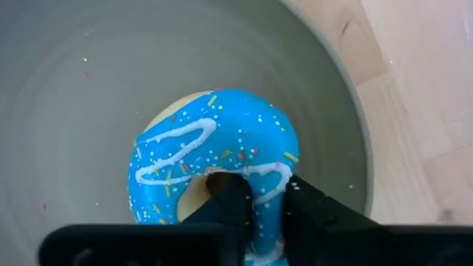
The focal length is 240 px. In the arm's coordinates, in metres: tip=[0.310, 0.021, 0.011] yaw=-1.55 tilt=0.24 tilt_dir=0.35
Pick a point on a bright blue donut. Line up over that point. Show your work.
Bright blue donut: pixel (214, 148)
Where the gripper would land: (260, 174)
Offset right in the image ≈ -0.017 m
Offset up in the image ≈ 0.017 m
Image right, in the arm's axes = (cos(yaw), sin(yaw)) = (cos(-1.55), sin(-1.55)) = (0.021, -1.000)
Image up, in the arm's axes = (-sin(yaw), cos(yaw)) = (1.000, 0.021)
Move = offset right × image right + offset up × image up = -0.017 × (0.021, -1.000) + 0.017 × (1.000, 0.021) = (0.017, 0.017) m
Goal = tip + move = (0.310, 0.021) + (0.017, 0.017) = (0.327, 0.038) m
Distance to move = √(0.017² + 0.017²) = 0.024 m
Lined up to begin with (within 0.02 m)? 0.024 ≥ 0.02, so no
